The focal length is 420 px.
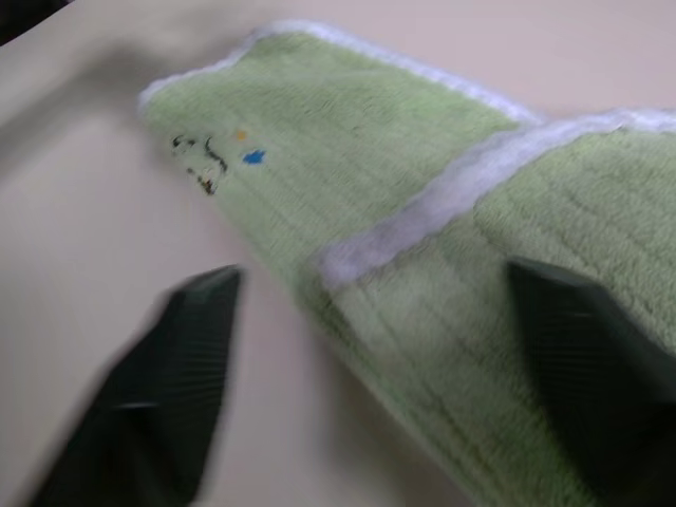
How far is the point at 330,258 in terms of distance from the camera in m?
0.123

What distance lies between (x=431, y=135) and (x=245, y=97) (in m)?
0.100

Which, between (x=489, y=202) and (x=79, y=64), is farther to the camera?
(x=79, y=64)

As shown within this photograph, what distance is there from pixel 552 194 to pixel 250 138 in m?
0.127

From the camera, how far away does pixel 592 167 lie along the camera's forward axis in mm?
118

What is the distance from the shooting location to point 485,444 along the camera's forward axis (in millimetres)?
81

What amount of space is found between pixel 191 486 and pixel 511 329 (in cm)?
7.1

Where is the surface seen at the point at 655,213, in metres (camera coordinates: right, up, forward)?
(0.081, 0.010, 0.105)

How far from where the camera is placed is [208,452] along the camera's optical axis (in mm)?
73

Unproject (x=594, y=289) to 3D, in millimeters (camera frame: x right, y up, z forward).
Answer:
(45, -6, 72)

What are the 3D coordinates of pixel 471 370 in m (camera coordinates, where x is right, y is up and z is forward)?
(0.031, -0.027, 0.094)

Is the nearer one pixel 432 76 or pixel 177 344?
pixel 177 344

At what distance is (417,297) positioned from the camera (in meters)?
0.107

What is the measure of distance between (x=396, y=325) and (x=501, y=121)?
0.093 meters

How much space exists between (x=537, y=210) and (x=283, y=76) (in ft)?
0.492

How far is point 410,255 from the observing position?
0.114m

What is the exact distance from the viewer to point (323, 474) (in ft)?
0.356

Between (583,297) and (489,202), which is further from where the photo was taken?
(489,202)

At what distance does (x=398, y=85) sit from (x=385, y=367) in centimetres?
13.0

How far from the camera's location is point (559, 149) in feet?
0.409

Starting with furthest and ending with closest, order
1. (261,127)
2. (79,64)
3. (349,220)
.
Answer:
(79,64) > (261,127) > (349,220)

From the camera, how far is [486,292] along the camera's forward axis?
10.3 cm

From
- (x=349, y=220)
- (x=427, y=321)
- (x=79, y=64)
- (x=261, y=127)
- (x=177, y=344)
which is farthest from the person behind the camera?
(x=79, y=64)
